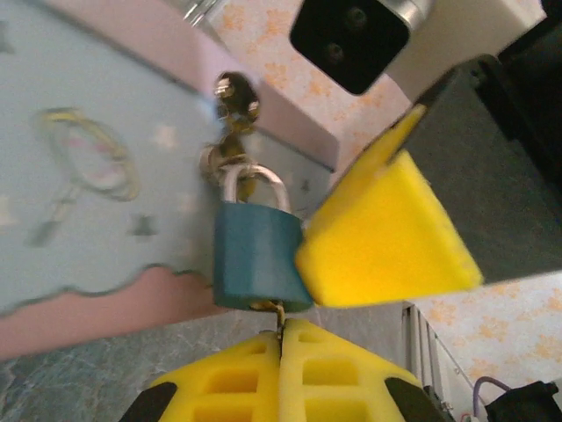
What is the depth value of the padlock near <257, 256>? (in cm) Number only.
7.5
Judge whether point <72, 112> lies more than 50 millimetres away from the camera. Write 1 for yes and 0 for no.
1
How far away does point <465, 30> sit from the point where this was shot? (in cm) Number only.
12.0
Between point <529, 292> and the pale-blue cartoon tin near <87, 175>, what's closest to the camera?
pale-blue cartoon tin near <87, 175>
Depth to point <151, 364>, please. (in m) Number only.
0.190
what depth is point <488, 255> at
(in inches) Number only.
3.0
